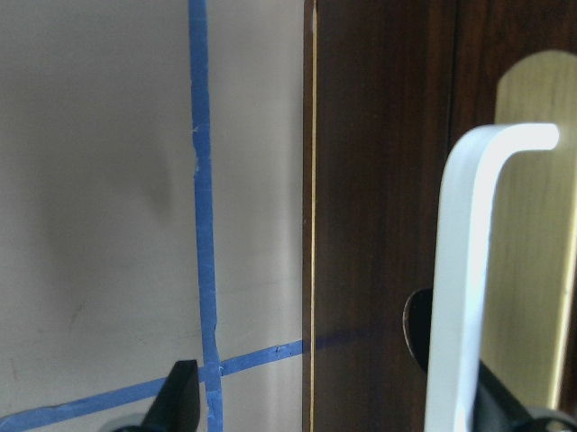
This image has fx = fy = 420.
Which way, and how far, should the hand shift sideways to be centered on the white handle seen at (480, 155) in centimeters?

right: 3.8

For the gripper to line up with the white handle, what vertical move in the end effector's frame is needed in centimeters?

up: 7.9

